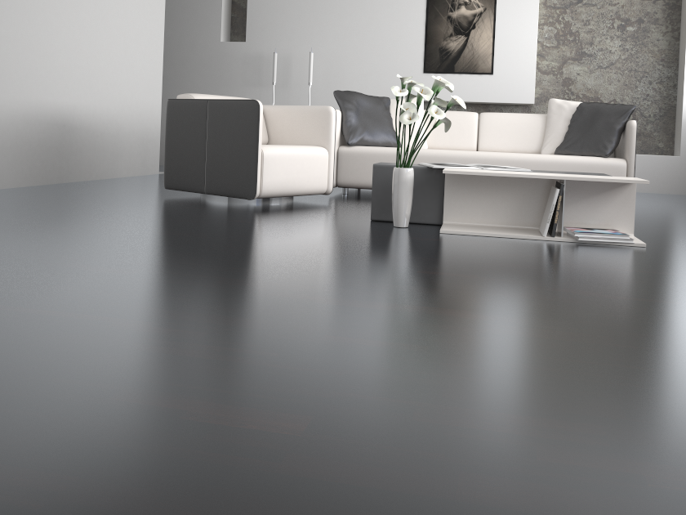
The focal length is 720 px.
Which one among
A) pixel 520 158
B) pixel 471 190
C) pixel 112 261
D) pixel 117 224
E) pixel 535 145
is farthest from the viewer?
pixel 535 145

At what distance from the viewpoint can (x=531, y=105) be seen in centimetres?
772

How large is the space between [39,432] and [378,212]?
294 centimetres

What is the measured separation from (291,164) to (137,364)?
10.4 feet

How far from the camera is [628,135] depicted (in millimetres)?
5112

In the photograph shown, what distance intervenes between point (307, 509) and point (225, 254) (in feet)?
6.09

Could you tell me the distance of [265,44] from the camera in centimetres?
800

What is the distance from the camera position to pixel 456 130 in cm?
587

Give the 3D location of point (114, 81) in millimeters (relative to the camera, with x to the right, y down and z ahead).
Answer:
(-1970, -1506, 6038)

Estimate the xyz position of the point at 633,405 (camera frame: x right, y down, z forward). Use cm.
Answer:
(54, 27, 139)

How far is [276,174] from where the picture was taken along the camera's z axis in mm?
4447

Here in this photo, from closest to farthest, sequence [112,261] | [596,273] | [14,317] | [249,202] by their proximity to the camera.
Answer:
[14,317] → [112,261] → [596,273] → [249,202]

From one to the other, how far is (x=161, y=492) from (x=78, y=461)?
0.16m

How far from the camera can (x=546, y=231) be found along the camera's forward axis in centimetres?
351

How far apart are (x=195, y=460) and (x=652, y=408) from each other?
83 cm

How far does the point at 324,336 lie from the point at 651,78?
687 centimetres

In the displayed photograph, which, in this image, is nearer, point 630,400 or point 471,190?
point 630,400

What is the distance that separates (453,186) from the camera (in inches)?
151

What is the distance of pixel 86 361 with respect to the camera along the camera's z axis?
1486mm

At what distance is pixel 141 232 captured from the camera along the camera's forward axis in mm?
3206

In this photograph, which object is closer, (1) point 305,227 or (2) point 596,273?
(2) point 596,273

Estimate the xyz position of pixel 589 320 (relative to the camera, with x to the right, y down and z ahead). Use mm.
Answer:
(666, 167, 1998)

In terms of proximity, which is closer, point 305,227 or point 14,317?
point 14,317
